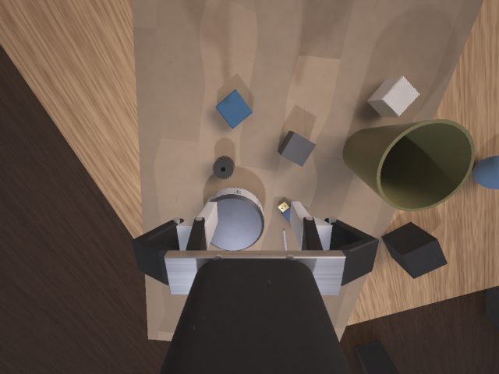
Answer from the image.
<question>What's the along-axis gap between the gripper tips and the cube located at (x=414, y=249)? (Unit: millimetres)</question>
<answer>Approx. 73mm.</answer>
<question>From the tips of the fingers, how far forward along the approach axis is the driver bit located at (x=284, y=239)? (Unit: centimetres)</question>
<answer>Approx. 11.1cm.</answer>
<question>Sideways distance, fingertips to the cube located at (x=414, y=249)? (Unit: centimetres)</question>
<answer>Right: 21.1cm.</answer>
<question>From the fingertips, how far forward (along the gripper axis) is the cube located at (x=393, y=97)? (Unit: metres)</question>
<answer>Approx. 0.084m.</answer>
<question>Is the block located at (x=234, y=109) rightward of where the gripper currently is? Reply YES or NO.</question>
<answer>NO.</answer>
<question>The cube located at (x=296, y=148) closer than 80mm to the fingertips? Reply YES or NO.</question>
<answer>NO.</answer>
